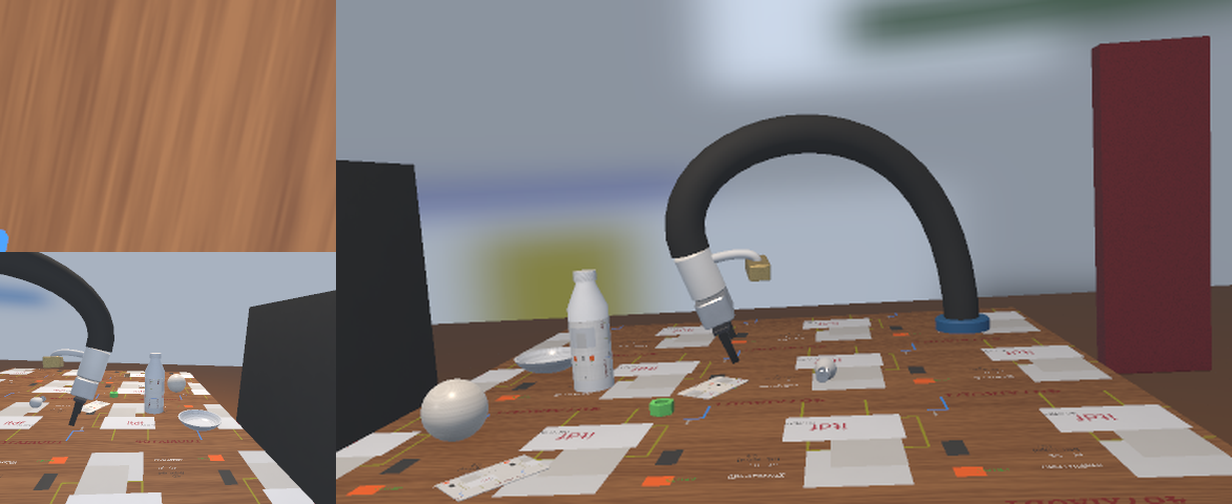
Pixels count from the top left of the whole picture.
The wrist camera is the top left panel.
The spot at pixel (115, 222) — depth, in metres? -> around 0.132 m
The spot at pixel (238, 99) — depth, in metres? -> around 0.127 m
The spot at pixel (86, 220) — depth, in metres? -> around 0.132 m
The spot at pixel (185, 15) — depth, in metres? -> around 0.127 m
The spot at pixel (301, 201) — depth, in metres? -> around 0.128 m
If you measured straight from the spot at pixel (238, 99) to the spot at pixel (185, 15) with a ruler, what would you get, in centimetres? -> around 2.2 cm
